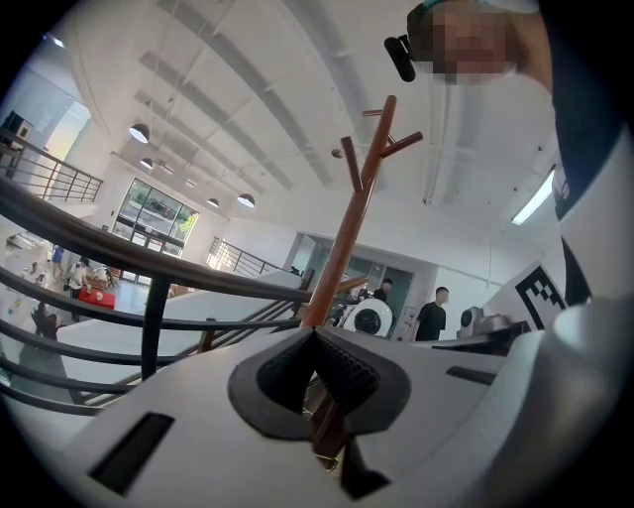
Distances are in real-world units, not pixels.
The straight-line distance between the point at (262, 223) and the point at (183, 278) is 5.0 meters.
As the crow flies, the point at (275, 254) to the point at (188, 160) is 4.7 meters.
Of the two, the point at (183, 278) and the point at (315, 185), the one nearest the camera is the point at (183, 278).
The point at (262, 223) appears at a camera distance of 5.0 meters.
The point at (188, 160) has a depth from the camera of 3.8 meters.
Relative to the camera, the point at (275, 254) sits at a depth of 4.5 meters.
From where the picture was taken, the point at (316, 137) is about 2.7 meters away.
